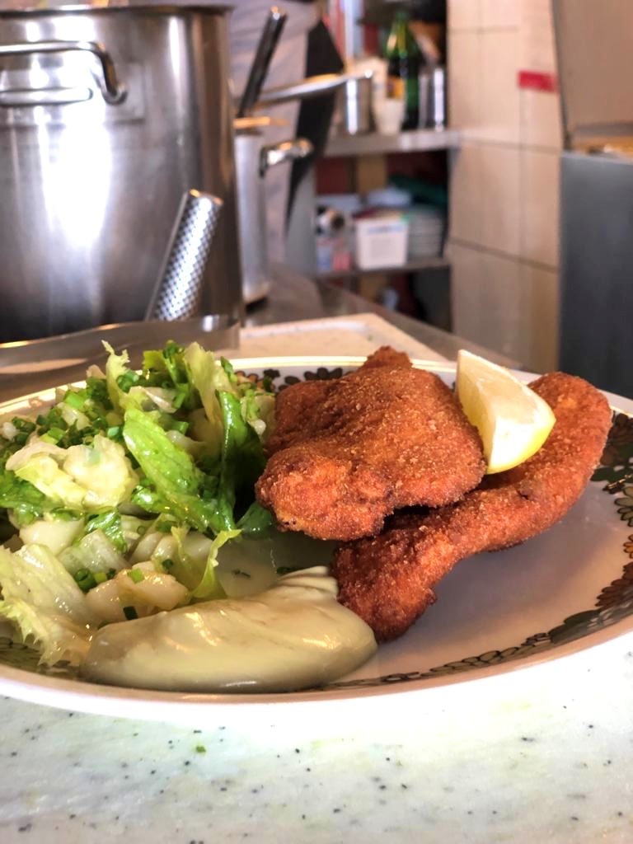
Planning a pinch grasp on the white plastic container seen at (x=381, y=241): how wide is it (cm)?
=> Best guess: 14 centimetres.
Length of the green glass bottle (longest side) (cm)?
=> Approximately 27 centimetres.
Compute the norm of the vector from the white plastic container seen at (x=381, y=241) to the green glass bottle seen at (x=405, y=68). [cm]
=> It comes to 40 centimetres.
Determine the physical width of the green glass bottle. [cm]
=> Something like 8 centimetres.
From where this photo was taken, how far away is the stainless steel pot seen at (x=255, y=203) (cm)?
=> The camera is 202 centimetres from the stainless steel pot seen at (x=255, y=203).
What's the camera's distance to the white plastic container seen at (x=381, y=241) (cm)?
=> The depth is 349 centimetres.
